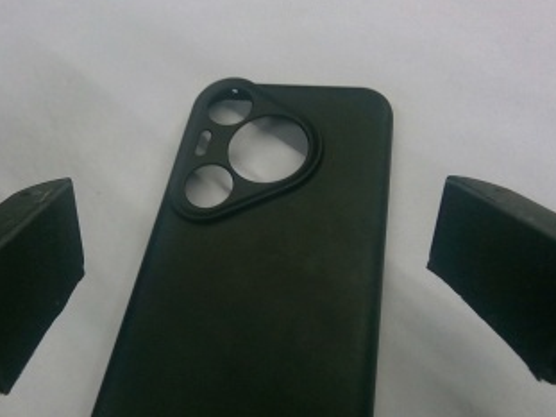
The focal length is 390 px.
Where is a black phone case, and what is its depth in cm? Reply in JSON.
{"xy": [249, 335], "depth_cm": 11.1}
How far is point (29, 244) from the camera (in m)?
0.061
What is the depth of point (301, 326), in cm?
10.9
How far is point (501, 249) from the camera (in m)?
0.072
